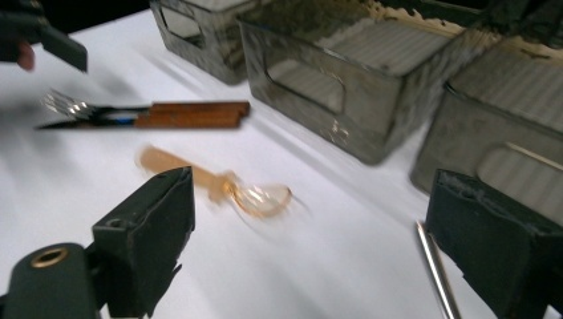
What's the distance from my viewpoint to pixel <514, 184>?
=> 0.147 meters.
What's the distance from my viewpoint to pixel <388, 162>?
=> 0.216 meters.
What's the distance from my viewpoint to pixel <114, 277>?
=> 0.061 meters.
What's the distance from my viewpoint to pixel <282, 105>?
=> 0.257 meters.
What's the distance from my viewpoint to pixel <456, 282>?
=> 0.156 meters.
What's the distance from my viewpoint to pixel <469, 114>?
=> 0.144 meters.
